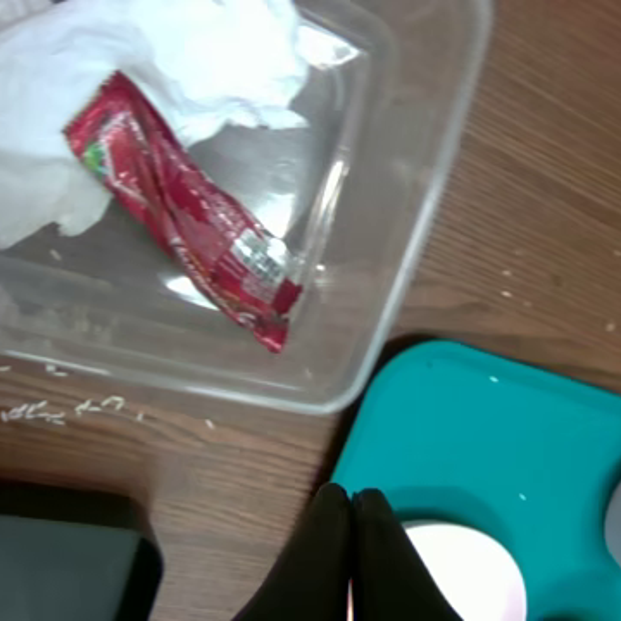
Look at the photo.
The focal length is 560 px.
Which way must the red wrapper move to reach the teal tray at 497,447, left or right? Right.
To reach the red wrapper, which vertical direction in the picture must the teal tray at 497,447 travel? Up.
